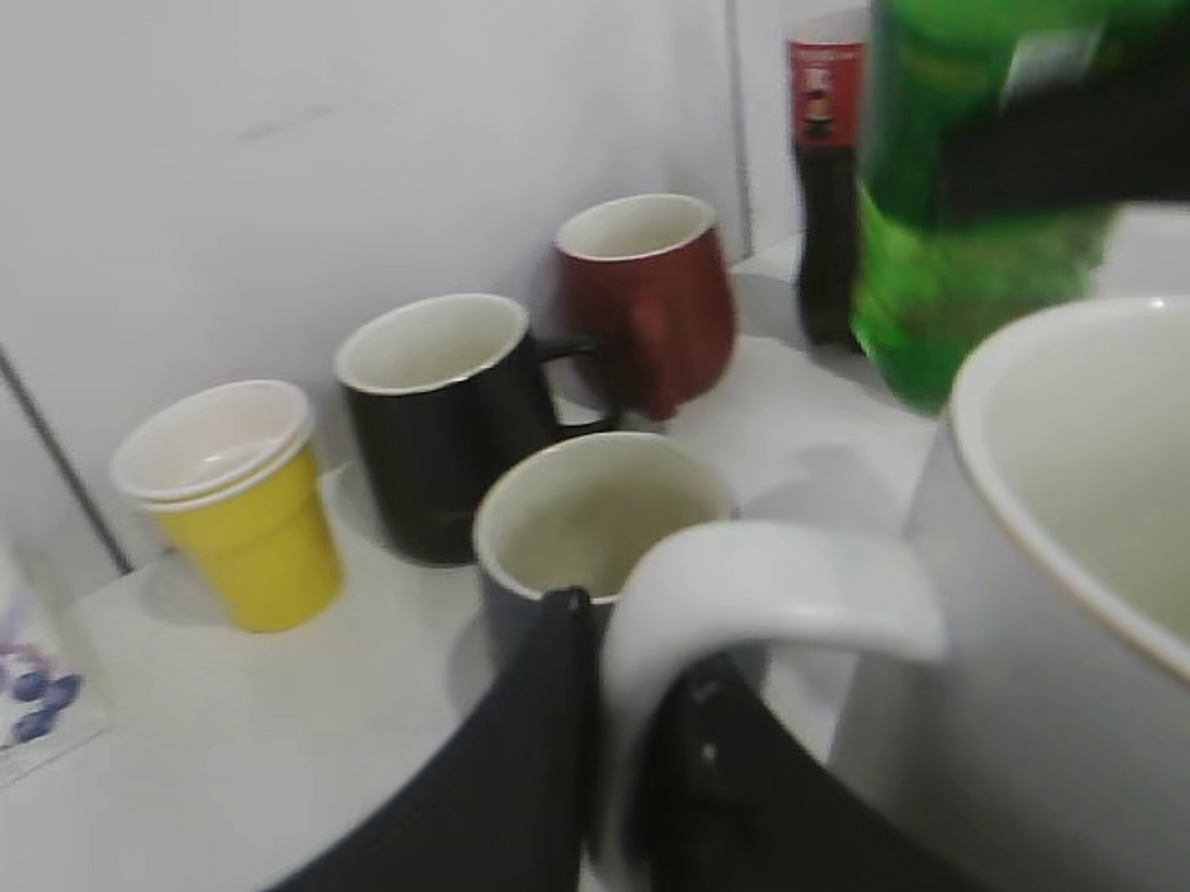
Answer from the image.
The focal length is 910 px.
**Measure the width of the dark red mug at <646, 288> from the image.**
0.08 meters

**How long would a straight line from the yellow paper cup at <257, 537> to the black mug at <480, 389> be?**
0.10 meters

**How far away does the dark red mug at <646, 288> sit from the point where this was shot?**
0.42 meters

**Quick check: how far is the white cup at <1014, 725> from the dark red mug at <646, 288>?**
0.34 meters

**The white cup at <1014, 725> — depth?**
0.09 meters

